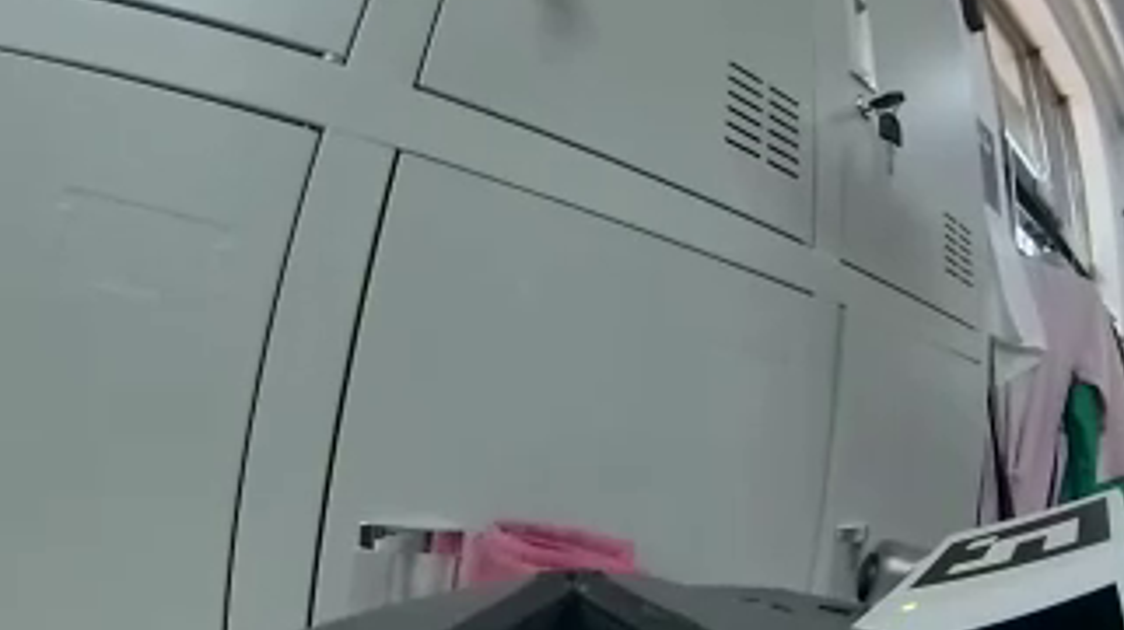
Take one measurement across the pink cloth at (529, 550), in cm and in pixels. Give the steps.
Real size ≈ 6.6 cm
Opposite edges: (464, 556), (625, 542)
Size in pixels = √((625 − 464)² + (556 − 542)²) = 162 px
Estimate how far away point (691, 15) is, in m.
0.289
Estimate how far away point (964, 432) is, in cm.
42.0
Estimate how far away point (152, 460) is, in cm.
15.6
